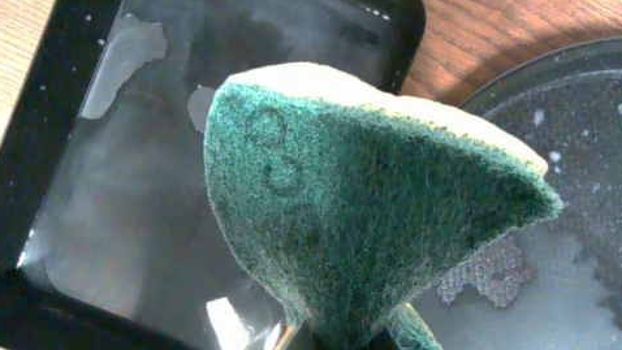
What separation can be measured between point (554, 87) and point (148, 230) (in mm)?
272

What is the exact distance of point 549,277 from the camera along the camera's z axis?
0.261m

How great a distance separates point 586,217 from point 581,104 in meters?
0.073

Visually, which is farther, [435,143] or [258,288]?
[258,288]

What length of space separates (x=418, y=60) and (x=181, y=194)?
17.3cm

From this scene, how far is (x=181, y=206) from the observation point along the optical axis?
0.274 meters

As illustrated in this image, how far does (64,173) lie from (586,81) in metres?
0.335

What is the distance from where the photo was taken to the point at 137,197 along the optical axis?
275 mm

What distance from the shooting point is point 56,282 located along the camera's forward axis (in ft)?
0.913

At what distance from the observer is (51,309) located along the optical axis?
27.5cm

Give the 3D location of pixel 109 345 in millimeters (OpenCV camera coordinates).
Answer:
(-124, 106, 267)

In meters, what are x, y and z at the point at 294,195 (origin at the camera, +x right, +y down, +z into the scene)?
(-0.003, 0.004, 0.078)

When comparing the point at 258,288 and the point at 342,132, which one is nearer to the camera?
the point at 342,132

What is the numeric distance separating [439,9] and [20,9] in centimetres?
26.2

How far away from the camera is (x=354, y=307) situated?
77mm

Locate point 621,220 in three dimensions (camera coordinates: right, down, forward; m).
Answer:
(0.202, 0.030, 0.258)

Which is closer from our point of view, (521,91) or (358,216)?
(358,216)

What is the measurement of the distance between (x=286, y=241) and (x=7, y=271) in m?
0.267

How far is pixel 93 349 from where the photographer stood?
0.259 metres

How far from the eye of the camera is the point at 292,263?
0.266 ft

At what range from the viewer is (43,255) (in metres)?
0.278
